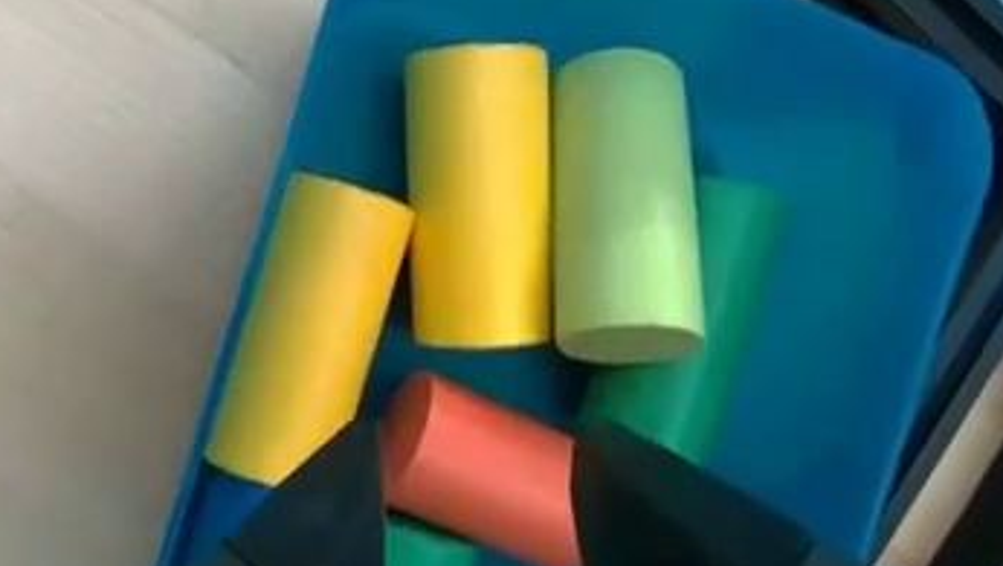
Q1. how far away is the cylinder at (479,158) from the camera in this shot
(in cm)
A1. 19.1 cm.

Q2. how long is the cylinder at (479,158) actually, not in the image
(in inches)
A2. 2.4 in.

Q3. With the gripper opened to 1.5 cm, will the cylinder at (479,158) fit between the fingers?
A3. No.

